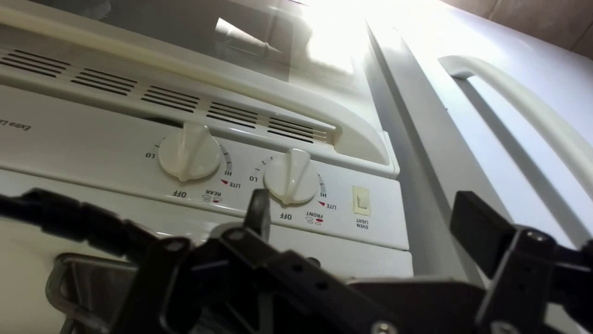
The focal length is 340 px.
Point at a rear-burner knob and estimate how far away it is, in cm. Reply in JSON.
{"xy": [190, 153], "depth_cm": 27.7}
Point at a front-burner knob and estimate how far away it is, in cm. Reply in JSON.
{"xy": [291, 178], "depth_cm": 29.4}
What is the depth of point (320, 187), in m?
0.314
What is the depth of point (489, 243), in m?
0.129
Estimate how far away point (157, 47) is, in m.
0.301
